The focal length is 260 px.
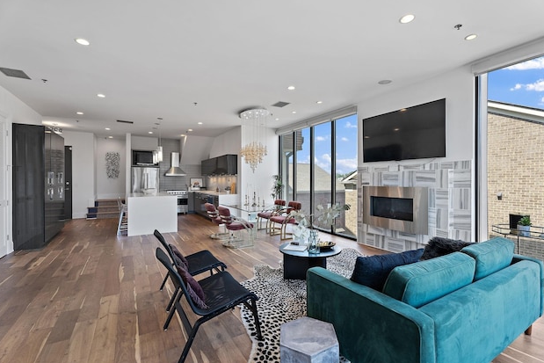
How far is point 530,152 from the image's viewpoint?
10.9 ft

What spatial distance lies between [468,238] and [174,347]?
4135 millimetres

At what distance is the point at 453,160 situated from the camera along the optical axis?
4004 millimetres

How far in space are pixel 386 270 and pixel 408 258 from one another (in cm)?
26

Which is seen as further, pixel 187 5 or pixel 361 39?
pixel 361 39

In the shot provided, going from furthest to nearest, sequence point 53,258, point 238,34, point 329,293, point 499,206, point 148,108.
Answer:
point 148,108 > point 53,258 > point 499,206 > point 238,34 > point 329,293

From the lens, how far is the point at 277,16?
8.81 ft

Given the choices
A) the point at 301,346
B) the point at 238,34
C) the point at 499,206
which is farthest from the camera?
the point at 499,206

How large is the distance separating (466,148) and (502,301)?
2.73 meters

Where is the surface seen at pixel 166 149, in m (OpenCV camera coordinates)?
(-4.45, -1.34, 11.03)

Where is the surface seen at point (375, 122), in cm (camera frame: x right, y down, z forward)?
(208, -118, 518)

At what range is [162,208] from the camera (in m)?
7.02

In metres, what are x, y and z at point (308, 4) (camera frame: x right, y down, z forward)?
(0.35, -1.70, 2.51)

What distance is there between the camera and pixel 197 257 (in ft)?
10.9

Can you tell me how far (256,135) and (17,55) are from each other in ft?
18.4

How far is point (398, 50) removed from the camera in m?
3.41

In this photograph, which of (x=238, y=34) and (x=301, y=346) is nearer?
(x=301, y=346)

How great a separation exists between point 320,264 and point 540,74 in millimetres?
3694

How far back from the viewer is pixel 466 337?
157cm

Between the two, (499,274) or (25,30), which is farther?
(25,30)

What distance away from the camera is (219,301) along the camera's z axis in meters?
2.15

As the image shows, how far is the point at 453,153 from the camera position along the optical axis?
400 centimetres

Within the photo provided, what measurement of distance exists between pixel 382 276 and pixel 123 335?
7.62ft
